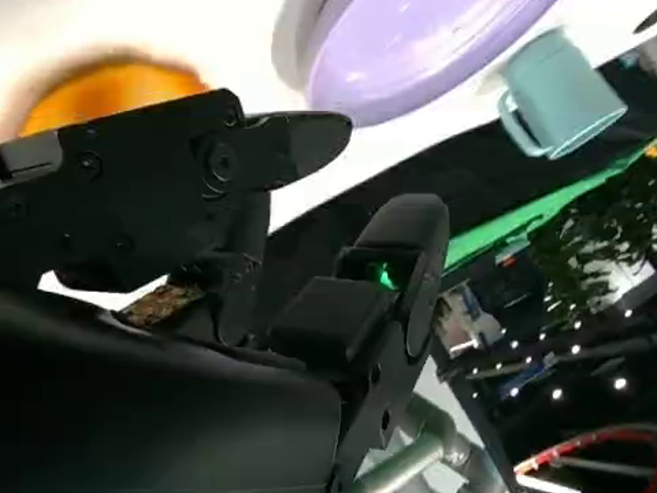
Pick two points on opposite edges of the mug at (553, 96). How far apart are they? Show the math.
Actual size ≈ 9.0 cm
Opposite edges: (511, 133), (590, 66)
Size in the image = √((590 − 511)² + (133 − 66)²) = 104 px
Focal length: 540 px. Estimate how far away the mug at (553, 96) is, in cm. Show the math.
Distance = focal length × actual size / size in the image = 540 × 9.0 / 104 = 46.7 cm
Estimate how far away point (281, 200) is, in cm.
49.6
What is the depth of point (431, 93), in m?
0.387
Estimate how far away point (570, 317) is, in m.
4.240
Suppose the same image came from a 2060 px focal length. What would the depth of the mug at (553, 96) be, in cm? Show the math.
Distance = focal length × actual size / size in the image = 2060 × 9.0 / 104 = 178.3 cm
